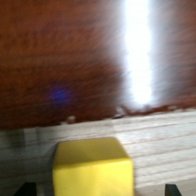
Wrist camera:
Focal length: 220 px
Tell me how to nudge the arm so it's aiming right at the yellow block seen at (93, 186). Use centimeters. It needs 0.4 centimeters left and 1.6 centimeters up.
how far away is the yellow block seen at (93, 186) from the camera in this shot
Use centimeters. 13.4 centimeters from the camera.
